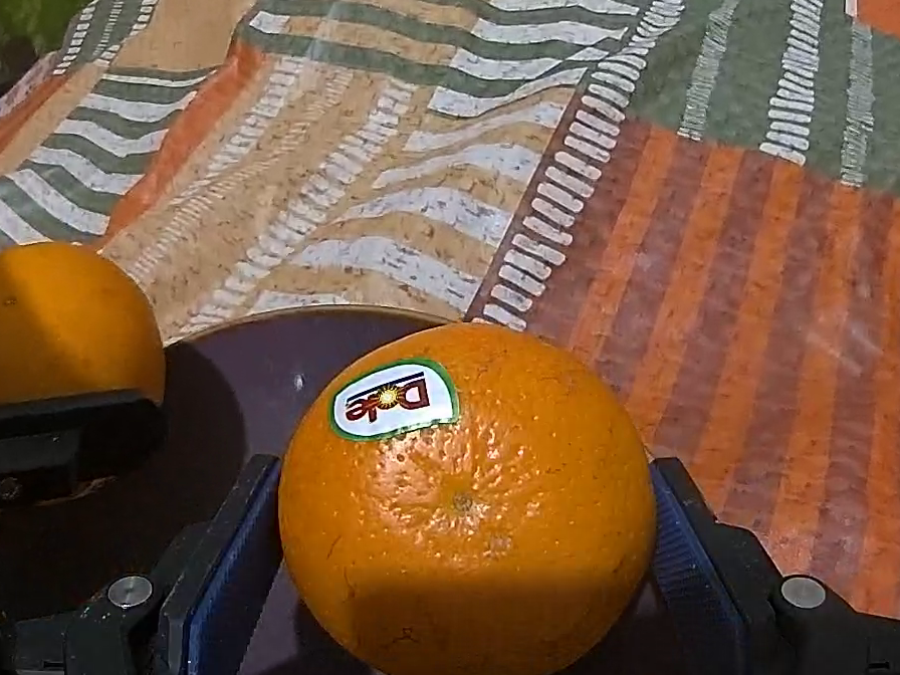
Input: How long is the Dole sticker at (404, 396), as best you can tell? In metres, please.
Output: 0.020 metres
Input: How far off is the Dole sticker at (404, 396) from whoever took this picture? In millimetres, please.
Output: 95 millimetres
